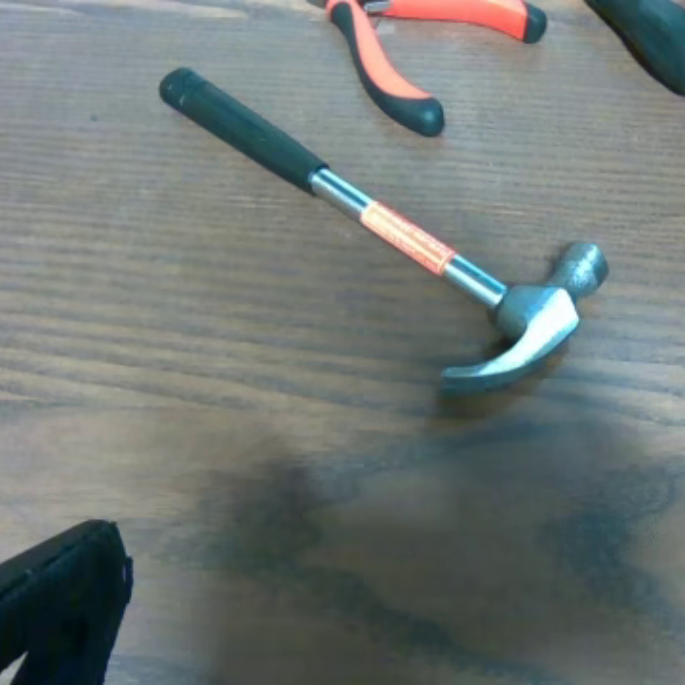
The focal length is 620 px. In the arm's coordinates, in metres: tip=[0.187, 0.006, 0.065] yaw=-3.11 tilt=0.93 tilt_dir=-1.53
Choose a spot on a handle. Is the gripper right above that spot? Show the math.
Handle: at (193, 96)
Going straight down, the gripper lands at: (428, 603)
Offset right in the image ≈ -0.091 m
Offset up in the image ≈ 0.176 m
Image right, in the arm's axes = (cos(yaw), sin(yaw)) = (cos(-3.11), sin(-3.11)) = (-1.000, -0.032)
Image up, in the arm's axes = (-sin(yaw), cos(yaw)) = (0.032, -1.000)
Move = offset right × image right + offset up × image up = -0.091 × (-1.000, -0.032) + 0.176 × (0.032, -1.000) = (0.097, -0.173) m
Goal = tip + move = (0.187, 0.006) + (0.097, -0.173) = (0.284, -0.167) m
Length of the move = √(0.097² + (-0.173)²) = 0.198 m
Lined up (within 0.02 m)? 0.198 ≥ 0.02, so no
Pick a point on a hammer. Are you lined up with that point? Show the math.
Hammer: at (531, 311)
Going straight down, the gripper lands at: (428, 603)
Offset right in the image ≈ 0.029 m
Offset up in the image ≈ 0.078 m
Image right, in the arm's axes = (cos(yaw), sin(yaw)) = (cos(-3.11), sin(-3.11)) = (-1.000, -0.032)
Image up, in the arm's axes = (-sin(yaw), cos(yaw)) = (0.032, -1.000)
Move = offset right × image right + offset up × image up = 0.029 × (-1.000, -0.032) + 0.078 × (0.032, -1.000) = (-0.027, -0.079) m
Goal = tip + move = (0.187, 0.006) + (-0.027, -0.079) = (0.160, -0.073) m
Length of the move = √((-0.027)² + (-0.079)²) = 0.083 m
Lined up (within 0.02 m)? 0.083 ≥ 0.02, so no
